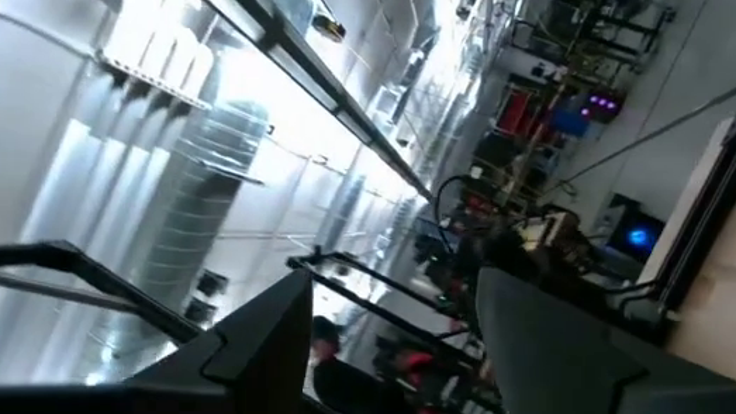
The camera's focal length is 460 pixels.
Is the distance from the camera to pixel (69,189) greater than the distance to pixel (280,210)? (yes/no) -> No
If I'm looking through this camera, how far away is pixel (487,394)? Use meters. -> 2.06
Is pixel (598,62) more than 2.5m from where the picture was taken? (yes/no) -> Yes
